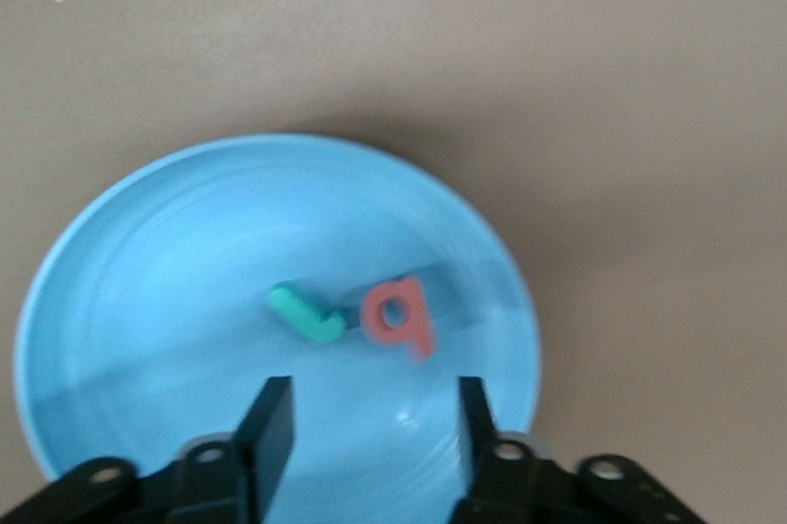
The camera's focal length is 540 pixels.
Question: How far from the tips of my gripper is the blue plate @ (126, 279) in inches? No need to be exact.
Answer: 5 in.

